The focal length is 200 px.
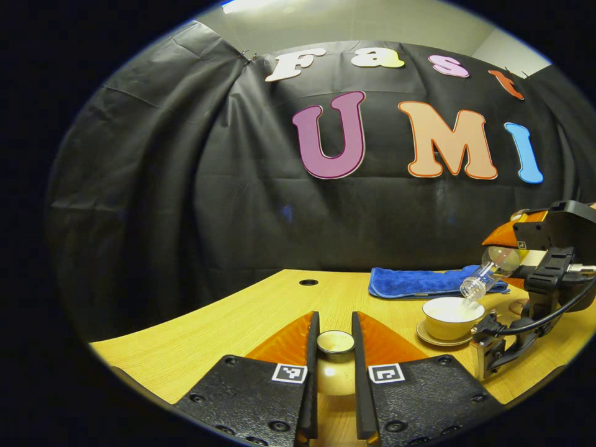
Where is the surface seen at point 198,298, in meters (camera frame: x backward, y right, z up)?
(-0.600, -0.368, -0.293)

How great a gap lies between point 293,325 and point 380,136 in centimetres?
63.0

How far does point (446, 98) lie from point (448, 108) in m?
0.06

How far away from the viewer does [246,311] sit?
33.7 centimetres

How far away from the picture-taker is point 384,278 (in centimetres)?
41.2

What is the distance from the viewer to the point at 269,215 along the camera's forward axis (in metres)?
0.69

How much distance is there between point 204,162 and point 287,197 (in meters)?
0.33

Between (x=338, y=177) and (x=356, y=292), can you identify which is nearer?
(x=356, y=292)

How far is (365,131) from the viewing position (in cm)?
55.6

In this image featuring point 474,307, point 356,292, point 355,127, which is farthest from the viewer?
point 355,127

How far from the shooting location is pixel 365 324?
121 mm

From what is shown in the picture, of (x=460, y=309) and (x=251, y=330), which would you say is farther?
(x=251, y=330)

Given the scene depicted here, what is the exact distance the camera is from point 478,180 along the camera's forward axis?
42.1 centimetres

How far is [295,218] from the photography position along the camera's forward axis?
667 millimetres

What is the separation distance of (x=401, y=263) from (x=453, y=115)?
2.050 feet

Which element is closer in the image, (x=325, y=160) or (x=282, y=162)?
(x=325, y=160)

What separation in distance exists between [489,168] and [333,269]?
2.220 ft

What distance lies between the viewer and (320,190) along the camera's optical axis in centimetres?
63.2

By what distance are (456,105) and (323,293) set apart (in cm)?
84.4

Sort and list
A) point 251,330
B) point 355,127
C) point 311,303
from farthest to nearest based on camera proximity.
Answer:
point 355,127 → point 311,303 → point 251,330

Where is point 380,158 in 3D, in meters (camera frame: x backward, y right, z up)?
(-0.547, 0.246, 0.232)

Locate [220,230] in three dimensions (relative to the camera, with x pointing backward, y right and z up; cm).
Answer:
(-64.3, -26.5, -2.3)

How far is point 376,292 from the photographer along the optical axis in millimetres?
382
